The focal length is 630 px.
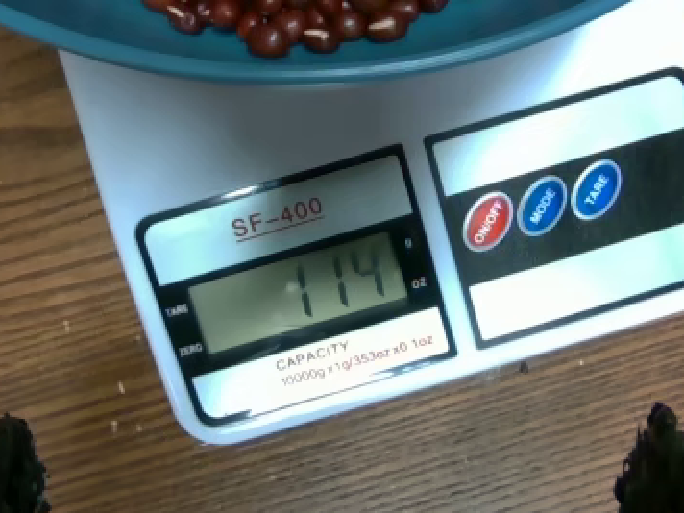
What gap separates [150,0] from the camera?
0.122 m

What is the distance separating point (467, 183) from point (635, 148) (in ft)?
0.143

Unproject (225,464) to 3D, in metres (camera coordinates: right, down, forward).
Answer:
(-0.032, 0.058, 0.177)

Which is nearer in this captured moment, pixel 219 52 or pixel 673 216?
pixel 219 52

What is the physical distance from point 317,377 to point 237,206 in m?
0.048

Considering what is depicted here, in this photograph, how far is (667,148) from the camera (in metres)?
0.155

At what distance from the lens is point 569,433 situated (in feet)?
0.588

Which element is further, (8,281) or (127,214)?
(8,281)

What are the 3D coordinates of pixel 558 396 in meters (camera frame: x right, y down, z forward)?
(0.062, 0.040, 0.179)

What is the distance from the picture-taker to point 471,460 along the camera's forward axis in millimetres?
179

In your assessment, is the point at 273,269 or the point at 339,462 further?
the point at 339,462

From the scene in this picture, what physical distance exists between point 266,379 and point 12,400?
74 mm

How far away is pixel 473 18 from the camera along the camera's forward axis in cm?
12.2

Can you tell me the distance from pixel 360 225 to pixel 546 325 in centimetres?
5.6

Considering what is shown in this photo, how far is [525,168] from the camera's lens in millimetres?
155

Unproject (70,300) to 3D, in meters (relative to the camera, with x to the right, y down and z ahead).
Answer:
(-0.075, 0.012, 0.173)

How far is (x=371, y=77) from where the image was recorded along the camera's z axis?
0.234 feet

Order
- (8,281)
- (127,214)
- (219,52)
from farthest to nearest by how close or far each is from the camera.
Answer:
(8,281) > (127,214) > (219,52)

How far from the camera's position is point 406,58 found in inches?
2.77

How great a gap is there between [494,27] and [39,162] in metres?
0.127

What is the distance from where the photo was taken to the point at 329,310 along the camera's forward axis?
0.158 metres

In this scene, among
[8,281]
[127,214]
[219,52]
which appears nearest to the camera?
[219,52]

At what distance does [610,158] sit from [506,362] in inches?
2.30
